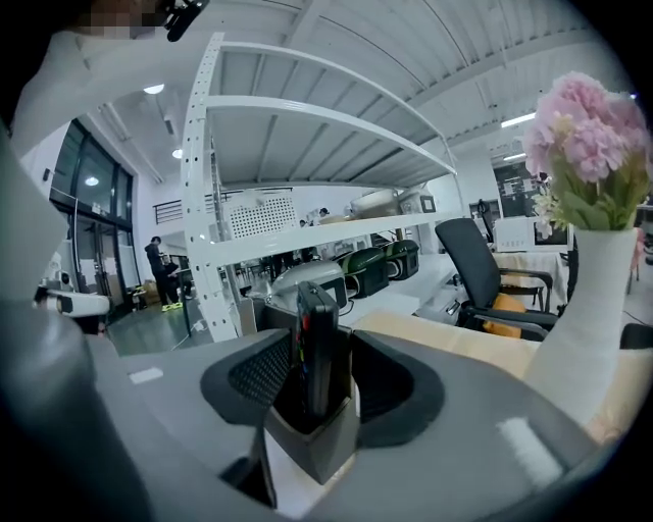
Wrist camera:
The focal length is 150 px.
How far into the scene is the black remote control at (315, 336), counting from the camera?

The depth is 9.0 cm.

how far away is the spot at pixel (325, 269) from the camera in this shot

Looks like 65.7 cm.

How far away does the spot at pixel (442, 174) sit from the point where this was shot?

About 119.7 cm.

From this vantage point, how far off is the spot at pixel (187, 185)?

Roughly 25.1 cm from the viewpoint.

Roughly how far is the spot at pixel (286, 233) from the black remote control at (315, 336) in the actual scene?

~29.9 cm

Quick sanity check: the spot at pixel (343, 165) more than 70 cm out from the camera? True or false?

true

How far off is the spot at pixel (286, 233) from whoever took this picture?

It's about 35.8 cm away.

